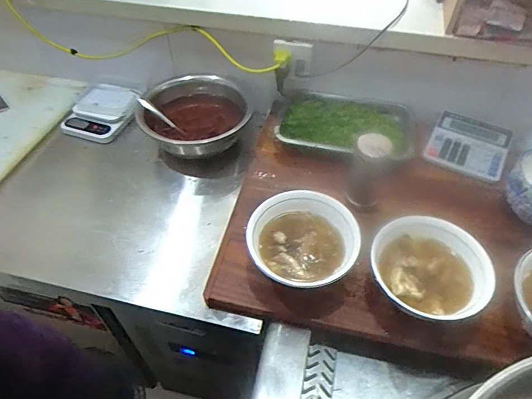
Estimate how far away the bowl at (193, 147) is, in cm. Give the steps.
Opposite edges: (134, 113), (253, 113)
Real size ≈ 29.0 cm
Apparent size = 253 − 134 = 119 px
Focal length ≈ 390 px
Depth = focal length × real size ÷ apparent size = 390 × 29.0 ÷ 119 = 95.0 cm
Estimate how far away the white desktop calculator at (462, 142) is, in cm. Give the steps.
Opposite edges: (429, 136), (505, 160)
Real size ≈ 17.9 cm
Apparent size = √((505 − 429)² + (160 − 136)²) = 80 px
Depth = focal length × real size ÷ apparent size = 390 × 17.9 ÷ 80 = 87.3 cm
